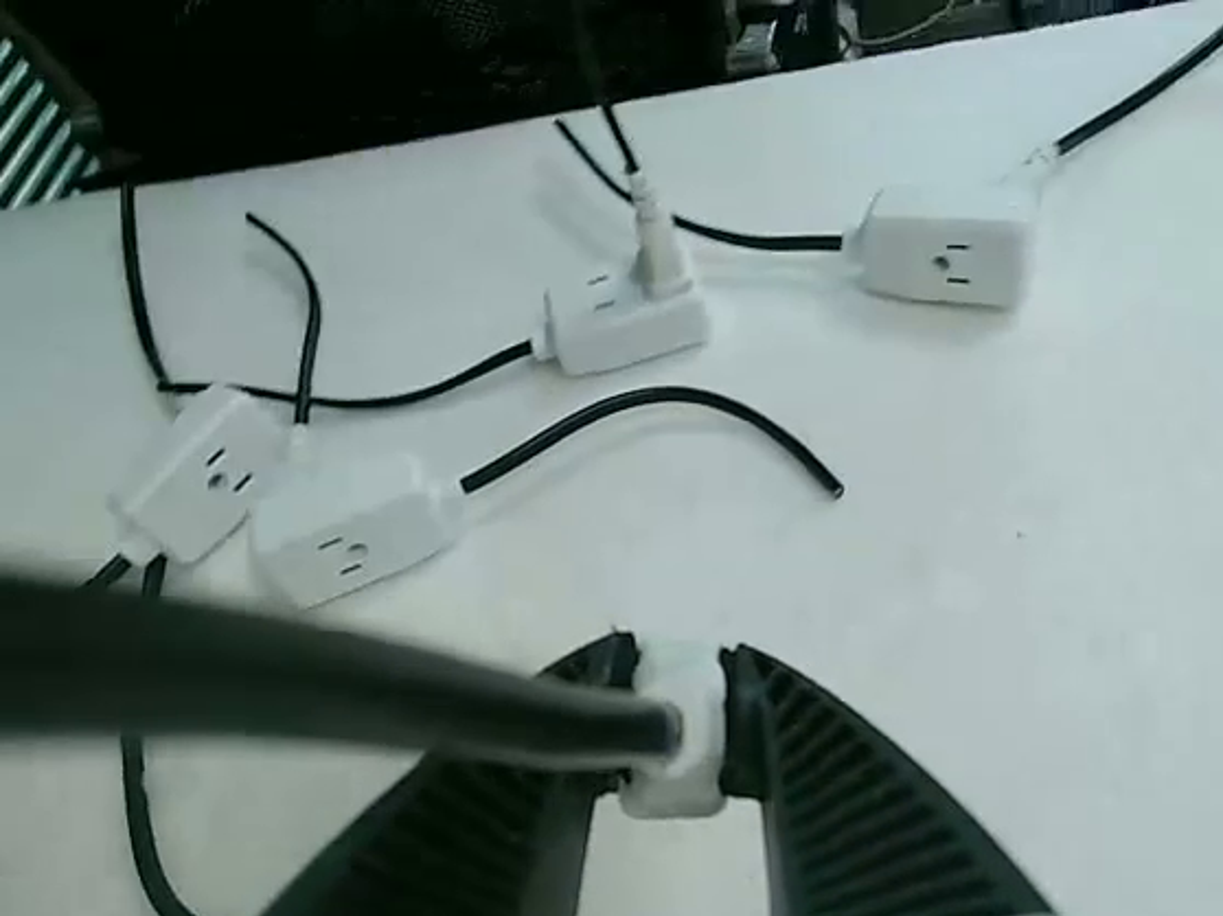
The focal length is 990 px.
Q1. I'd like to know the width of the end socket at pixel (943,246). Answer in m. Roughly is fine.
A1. 0.03 metres wide.

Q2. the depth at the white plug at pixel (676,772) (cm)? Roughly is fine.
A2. 12 centimetres or so.

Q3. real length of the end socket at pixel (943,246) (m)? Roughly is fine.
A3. Probably 0.05 metres.

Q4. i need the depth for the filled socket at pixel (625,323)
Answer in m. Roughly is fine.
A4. Around 0.28 metres.

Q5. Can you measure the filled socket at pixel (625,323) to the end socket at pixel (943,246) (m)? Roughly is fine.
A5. Around 0.09 metres, point to point.

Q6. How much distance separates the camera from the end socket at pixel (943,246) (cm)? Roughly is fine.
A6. I'd estimate 27 centimetres.

